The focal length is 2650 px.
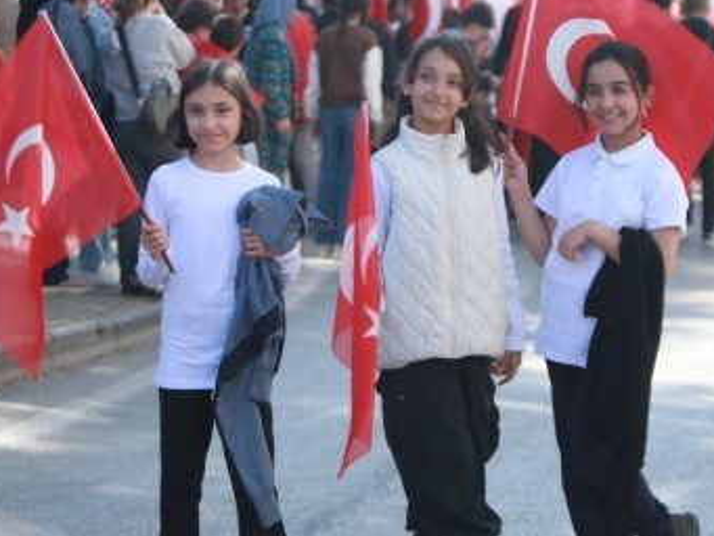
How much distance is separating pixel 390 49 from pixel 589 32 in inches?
498

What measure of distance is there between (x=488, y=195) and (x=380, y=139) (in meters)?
0.44

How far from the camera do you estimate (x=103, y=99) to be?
1464cm

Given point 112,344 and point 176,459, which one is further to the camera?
point 112,344

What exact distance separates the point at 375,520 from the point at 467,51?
6.83 ft

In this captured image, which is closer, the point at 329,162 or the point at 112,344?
the point at 112,344

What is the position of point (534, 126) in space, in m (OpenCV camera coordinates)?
(0.54, -0.43, 7.98)

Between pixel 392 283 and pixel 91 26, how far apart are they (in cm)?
793

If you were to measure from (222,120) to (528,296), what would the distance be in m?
8.95

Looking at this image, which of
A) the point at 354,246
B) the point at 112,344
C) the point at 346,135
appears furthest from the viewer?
the point at 346,135

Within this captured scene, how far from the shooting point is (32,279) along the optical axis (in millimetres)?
7806

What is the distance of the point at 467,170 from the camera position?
696 centimetres

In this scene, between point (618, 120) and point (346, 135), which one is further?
point (346, 135)

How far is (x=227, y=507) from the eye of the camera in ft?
28.8

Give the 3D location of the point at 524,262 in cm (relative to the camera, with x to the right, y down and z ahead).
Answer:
(115, -4, 1821)

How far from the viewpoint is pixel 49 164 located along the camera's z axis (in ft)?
25.8

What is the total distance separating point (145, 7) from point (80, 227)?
6.79 m

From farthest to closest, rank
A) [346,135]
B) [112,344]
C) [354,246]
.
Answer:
[346,135] > [112,344] > [354,246]

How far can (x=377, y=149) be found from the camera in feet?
23.7

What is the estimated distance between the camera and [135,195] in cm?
779

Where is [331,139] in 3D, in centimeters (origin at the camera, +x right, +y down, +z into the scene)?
(-18, -91, 1864)

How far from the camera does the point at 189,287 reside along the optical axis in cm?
685

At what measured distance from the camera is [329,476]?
938cm
